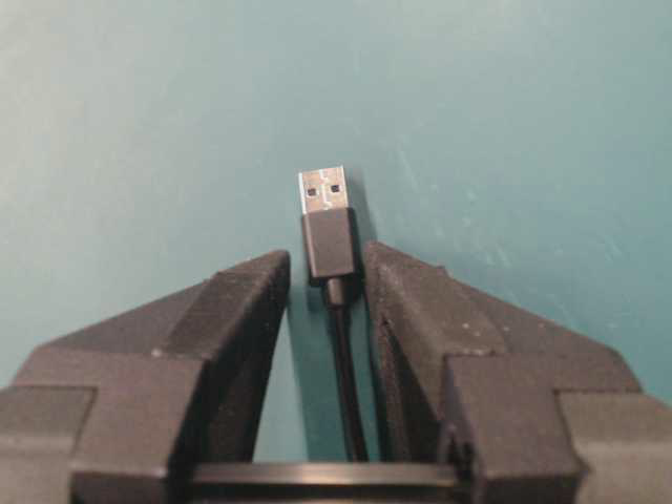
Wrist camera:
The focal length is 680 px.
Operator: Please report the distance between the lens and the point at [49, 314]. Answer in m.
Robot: Estimated at 0.161 m.
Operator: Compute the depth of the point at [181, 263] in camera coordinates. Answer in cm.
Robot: It's about 15.6 cm away.
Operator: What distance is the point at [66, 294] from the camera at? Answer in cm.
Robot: It's roughly 16.1 cm from the lens.
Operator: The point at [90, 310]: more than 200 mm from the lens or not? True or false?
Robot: false
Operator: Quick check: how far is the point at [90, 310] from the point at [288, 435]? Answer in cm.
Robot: About 5.5 cm apart.
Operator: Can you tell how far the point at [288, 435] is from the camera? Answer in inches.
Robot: Roughly 5.6 in from the viewpoint.
